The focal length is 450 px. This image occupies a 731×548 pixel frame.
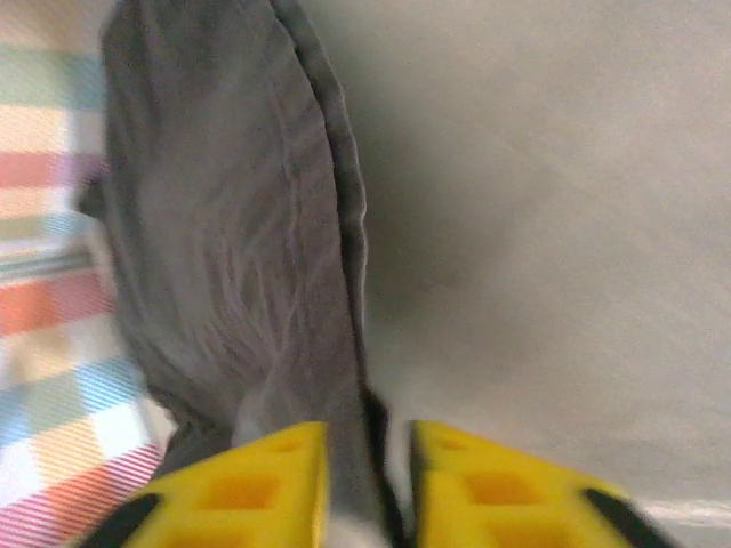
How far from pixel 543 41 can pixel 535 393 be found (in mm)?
179

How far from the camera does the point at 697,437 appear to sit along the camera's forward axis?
0.196m

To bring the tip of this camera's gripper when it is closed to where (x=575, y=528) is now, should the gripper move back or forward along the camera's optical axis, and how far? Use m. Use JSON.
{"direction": "back", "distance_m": 0.034}

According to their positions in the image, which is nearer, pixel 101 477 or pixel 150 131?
pixel 150 131

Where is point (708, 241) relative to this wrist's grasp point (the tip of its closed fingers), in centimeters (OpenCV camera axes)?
(13.9, -4.9, 8.6)

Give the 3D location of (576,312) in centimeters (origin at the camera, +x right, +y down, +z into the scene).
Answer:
(10.7, 1.8, 22.2)

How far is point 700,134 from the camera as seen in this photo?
17.4 cm

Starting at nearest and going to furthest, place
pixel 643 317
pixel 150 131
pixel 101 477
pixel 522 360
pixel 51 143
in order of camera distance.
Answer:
pixel 643 317 → pixel 522 360 → pixel 150 131 → pixel 51 143 → pixel 101 477

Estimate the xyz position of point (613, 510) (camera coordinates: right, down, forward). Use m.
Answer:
(0.035, 0.032, 0.061)

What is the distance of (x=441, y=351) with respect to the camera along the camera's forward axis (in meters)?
0.287

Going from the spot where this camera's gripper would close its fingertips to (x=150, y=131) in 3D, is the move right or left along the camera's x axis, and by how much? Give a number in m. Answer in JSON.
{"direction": "left", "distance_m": 0.185}

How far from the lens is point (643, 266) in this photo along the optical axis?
0.197m

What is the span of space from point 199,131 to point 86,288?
675 mm

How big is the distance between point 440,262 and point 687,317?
0.127 meters

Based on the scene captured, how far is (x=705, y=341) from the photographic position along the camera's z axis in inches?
7.33

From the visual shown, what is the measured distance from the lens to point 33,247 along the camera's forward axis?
77.1 cm

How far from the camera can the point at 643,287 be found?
0.651 ft

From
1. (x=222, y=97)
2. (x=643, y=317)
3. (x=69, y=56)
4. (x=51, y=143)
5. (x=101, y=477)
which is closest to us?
(x=643, y=317)

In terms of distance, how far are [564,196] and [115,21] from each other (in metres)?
0.414

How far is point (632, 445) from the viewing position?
0.215 metres

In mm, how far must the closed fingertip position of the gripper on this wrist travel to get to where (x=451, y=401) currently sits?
210

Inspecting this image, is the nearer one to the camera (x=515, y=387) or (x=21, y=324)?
(x=515, y=387)

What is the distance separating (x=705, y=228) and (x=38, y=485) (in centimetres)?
91.3

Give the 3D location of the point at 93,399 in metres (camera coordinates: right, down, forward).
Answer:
(-0.479, 0.221, 0.797)

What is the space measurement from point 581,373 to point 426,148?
0.150 meters

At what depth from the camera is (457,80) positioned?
0.793 feet

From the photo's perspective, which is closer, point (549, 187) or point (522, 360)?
point (549, 187)
